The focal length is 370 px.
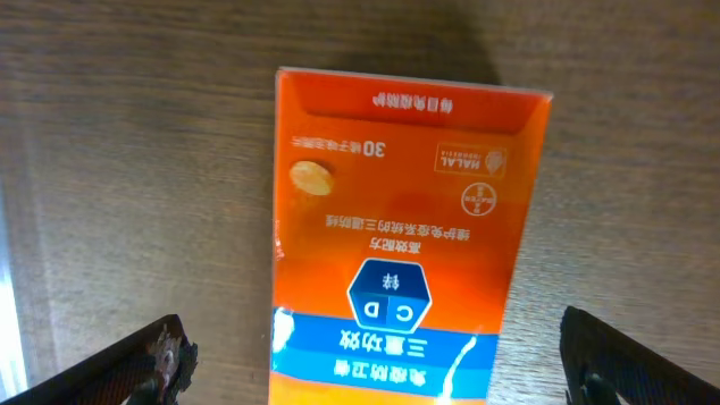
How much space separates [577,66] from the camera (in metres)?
0.12

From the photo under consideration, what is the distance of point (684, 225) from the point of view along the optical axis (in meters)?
0.13

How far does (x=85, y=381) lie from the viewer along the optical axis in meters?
0.06

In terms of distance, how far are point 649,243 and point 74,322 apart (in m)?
0.24

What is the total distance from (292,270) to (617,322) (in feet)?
0.41

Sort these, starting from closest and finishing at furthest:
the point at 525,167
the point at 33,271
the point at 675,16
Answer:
the point at 525,167 < the point at 675,16 < the point at 33,271

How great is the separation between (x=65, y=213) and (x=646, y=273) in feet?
0.75

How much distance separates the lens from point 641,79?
121 mm

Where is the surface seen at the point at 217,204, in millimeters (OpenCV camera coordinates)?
(-56, 1, 143)

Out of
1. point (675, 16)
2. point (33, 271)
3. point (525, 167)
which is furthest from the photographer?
point (33, 271)

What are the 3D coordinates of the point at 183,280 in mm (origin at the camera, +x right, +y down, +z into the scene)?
(-73, 33, 152)

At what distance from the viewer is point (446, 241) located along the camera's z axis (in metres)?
0.10

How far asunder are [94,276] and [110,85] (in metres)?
0.08

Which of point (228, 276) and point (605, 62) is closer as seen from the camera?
point (605, 62)

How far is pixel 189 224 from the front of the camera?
5.75 inches

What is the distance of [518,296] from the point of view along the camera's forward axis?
141 mm

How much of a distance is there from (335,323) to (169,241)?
0.08m

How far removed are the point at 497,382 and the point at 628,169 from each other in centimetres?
9.6

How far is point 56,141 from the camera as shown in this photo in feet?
0.47

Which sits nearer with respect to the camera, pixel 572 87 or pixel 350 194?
pixel 350 194

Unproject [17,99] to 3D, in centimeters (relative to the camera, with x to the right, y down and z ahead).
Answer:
(-13.3, -4.0, 14.1)

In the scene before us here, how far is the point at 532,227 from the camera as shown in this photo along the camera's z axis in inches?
5.30

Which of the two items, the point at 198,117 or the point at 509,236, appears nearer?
the point at 509,236
